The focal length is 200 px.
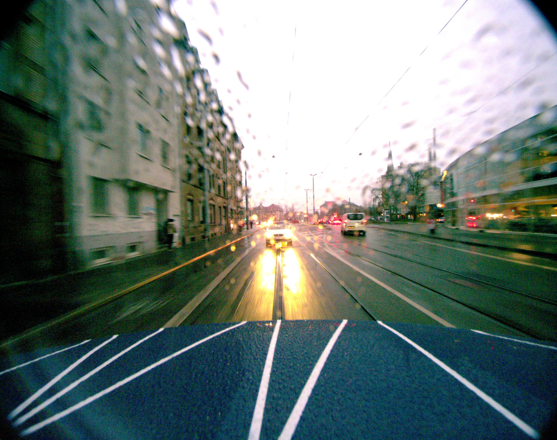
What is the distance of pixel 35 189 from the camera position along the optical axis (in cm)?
551

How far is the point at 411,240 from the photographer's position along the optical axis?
12.4 metres

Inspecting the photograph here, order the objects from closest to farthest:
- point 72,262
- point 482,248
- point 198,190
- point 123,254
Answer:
point 72,262 → point 123,254 → point 482,248 → point 198,190

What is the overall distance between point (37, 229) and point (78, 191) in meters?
1.71

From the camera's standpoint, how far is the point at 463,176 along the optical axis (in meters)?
21.7

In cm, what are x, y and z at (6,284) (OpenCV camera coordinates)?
(-709, 161, 508)

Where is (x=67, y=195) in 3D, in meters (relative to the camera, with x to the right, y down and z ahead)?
(-6.88, -0.86, 6.36)

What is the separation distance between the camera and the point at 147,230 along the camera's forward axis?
10.1 meters

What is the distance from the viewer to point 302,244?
41.7ft

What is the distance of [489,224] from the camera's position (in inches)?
636

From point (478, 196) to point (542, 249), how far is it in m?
12.9

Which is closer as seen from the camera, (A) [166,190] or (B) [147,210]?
(B) [147,210]

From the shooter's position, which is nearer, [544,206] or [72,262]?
[72,262]

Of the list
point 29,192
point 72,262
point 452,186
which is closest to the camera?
point 29,192

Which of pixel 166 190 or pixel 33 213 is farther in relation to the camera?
pixel 166 190

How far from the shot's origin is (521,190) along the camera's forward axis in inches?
513

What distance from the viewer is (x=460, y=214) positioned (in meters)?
19.8

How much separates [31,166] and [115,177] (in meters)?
2.53

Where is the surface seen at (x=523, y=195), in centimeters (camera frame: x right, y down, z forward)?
(1704, -187, 1368)

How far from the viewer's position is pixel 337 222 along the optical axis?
182 feet

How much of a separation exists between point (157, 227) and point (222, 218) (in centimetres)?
1122

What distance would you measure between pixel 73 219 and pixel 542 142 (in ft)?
82.2

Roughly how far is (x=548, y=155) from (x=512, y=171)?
6.24m
